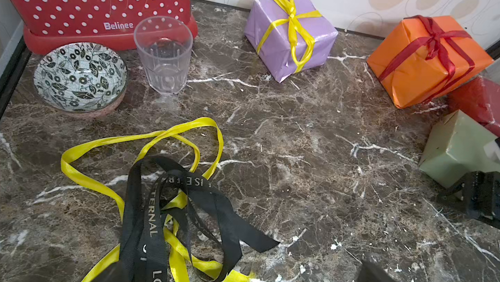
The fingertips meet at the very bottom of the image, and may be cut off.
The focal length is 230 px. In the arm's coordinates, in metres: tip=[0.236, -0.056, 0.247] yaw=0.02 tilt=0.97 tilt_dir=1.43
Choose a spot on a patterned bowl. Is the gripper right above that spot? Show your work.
Patterned bowl: pixel (81, 71)
Going straight down, the gripper lands at: (201, 275)
Error right in the image ~ -0.209 m
Error up in the image ~ 0.269 m
Image right, in the arm's axes = (cos(yaw), sin(yaw)) = (cos(0.02), sin(0.02)) = (1.000, 0.020)
Image up, in the arm's axes = (-sin(yaw), cos(yaw)) = (-0.020, 1.000)
Move = error right * image right + error up * image up = -0.209 * (1.000, 0.020) + 0.269 * (-0.020, 1.000) = (-0.214, 0.265) m
Goal = tip + move = (0.236, -0.056) + (-0.214, 0.265) = (0.022, 0.209) m
Length of the move = sqrt((-0.214)**2 + 0.265**2) = 0.341 m
Lined up (within 0.02 m)? 0.341 >= 0.02, so no
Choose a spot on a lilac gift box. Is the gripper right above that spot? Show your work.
Lilac gift box: pixel (275, 55)
Going straight down, the gripper lands at: (201, 275)
Error right in the image ~ 0.114 m
Error up in the image ~ 0.352 m
Image right, in the arm's axes = (cos(yaw), sin(yaw)) = (cos(0.02), sin(0.02)) = (1.000, 0.020)
Image up, in the arm's axes = (-sin(yaw), cos(yaw)) = (-0.020, 1.000)
Move = error right * image right + error up * image up = 0.114 * (1.000, 0.020) + 0.352 * (-0.020, 1.000) = (0.107, 0.354) m
Goal = tip + move = (0.236, -0.056) + (0.107, 0.354) = (0.343, 0.298) m
Length of the move = sqrt(0.107**2 + 0.354**2) = 0.370 m
Lined up (within 0.02 m)? 0.370 >= 0.02, so no
